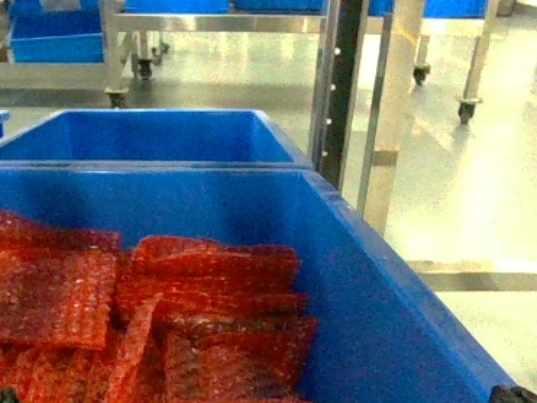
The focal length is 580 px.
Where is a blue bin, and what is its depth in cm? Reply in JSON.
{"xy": [103, 138], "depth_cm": 99.7}
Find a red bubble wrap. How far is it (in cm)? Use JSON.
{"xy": [51, 302], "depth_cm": 42.8}
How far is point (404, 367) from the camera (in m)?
0.263
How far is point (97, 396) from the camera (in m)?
0.343
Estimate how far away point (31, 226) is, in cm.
51.3
